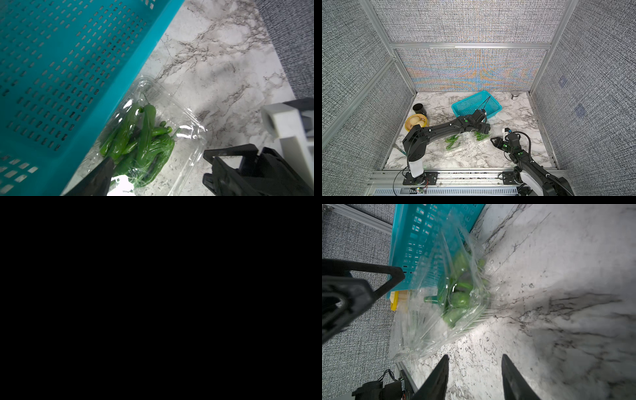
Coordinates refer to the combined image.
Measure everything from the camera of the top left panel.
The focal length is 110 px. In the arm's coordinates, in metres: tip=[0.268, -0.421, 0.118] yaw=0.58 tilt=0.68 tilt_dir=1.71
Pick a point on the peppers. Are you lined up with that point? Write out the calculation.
Peppers: pixel (144, 135)
Spot straight below the gripper: (147, 146)
Offset right in the picture ~ -0.003 m
Offset up in the picture ~ 0.012 m
Picture right, in the arm's axes = (cos(yaw), sin(yaw)) = (cos(0.58), sin(0.58)) = (0.836, 0.548)
Picture up, in the arm's axes = (-sin(yaw), cos(yaw)) = (-0.548, 0.836)
Move = offset right * picture right + offset up * picture up = -0.003 * (0.836, 0.548) + 0.012 * (-0.548, 0.836) = (-0.009, 0.008) m
Goal = tip + move = (0.268, -0.421) + (-0.009, 0.008) = (0.259, -0.413) m
Length of the move = sqrt((-0.009)**2 + 0.008**2) = 0.012 m
Lined up (within 0.02 m)? 0.012 < 0.02, so yes
